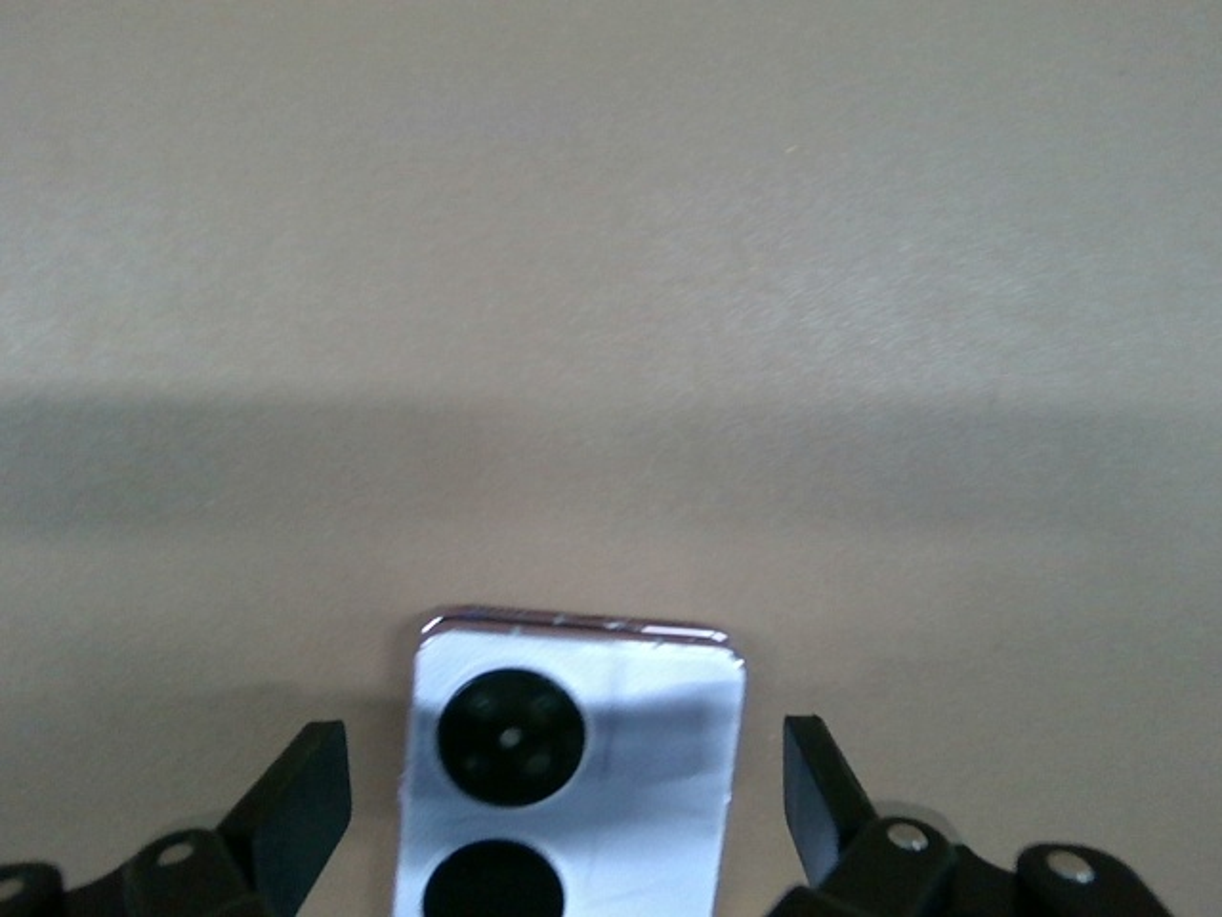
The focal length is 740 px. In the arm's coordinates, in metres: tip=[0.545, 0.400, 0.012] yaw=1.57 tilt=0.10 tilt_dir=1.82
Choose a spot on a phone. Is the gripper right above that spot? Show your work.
Phone: at (573, 765)
Spot straight below the gripper: (567, 730)
Gap right in the image ≈ 0.001 m
Gap up in the image ≈ -0.007 m
Image right, in the arm's axes = (cos(yaw), sin(yaw)) = (cos(1.57), sin(1.57)) = (0.001, 1.000)
Image up, in the arm's axes = (-sin(yaw), cos(yaw)) = (-1.000, 0.001)
Move = gap right · image right + gap up · image up = 0.001 · (0.001, 1.000) + (-0.007) · (-1.000, 0.001) = (0.007, 0.001) m
New position = tip + move = (0.545, 0.400) + (0.007, 0.001) = (0.552, 0.401) m
Length of the move = √(0.007² + 0.001²) = 0.007 m
Lined up (within 0.02 m)? 0.007 < 0.02, so yes
